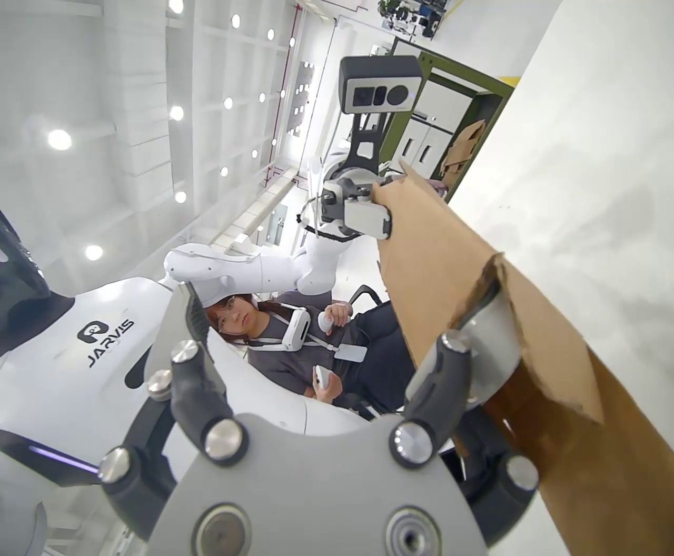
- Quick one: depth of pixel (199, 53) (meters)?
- Roughly 4.31 metres.
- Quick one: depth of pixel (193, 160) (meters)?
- Roughly 5.00 metres.
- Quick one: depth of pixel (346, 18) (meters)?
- Roughly 5.17 metres.
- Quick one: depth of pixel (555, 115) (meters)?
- Roughly 0.33 metres.
